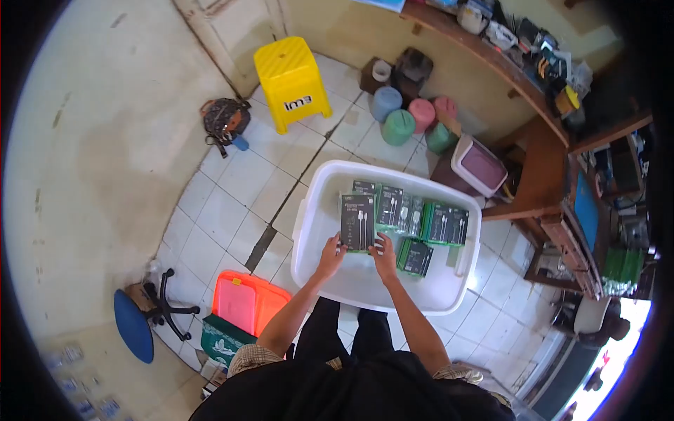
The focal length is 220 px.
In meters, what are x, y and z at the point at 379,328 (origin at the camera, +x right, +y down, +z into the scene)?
(0.154, 0.432, 0.639)

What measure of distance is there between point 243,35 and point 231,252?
1.25m

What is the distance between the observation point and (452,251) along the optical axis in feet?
2.86

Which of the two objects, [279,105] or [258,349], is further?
[279,105]

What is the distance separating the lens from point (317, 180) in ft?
2.55

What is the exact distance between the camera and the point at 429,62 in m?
0.88

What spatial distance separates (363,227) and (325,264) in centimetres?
14.3

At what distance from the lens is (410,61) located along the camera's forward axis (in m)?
0.86

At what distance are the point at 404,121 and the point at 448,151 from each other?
307mm

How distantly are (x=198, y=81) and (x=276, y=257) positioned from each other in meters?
1.07

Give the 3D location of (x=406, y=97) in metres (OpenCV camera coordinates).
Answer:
(0.388, -0.571, 1.026)

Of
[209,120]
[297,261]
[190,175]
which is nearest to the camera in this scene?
[297,261]

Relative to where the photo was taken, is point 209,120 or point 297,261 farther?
point 209,120

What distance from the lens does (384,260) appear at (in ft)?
1.64

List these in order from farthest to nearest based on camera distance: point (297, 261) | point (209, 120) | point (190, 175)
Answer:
point (190, 175) → point (209, 120) → point (297, 261)

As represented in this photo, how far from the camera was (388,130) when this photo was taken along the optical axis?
3.471ft

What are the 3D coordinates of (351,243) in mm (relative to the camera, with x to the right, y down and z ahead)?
(45, 108, 566)

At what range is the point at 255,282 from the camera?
42.11 inches

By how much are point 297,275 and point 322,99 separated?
89.5 cm

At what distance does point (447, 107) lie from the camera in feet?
3.33

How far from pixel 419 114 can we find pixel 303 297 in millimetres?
1087

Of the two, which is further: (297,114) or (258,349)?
(297,114)

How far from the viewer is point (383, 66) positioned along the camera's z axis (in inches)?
38.94
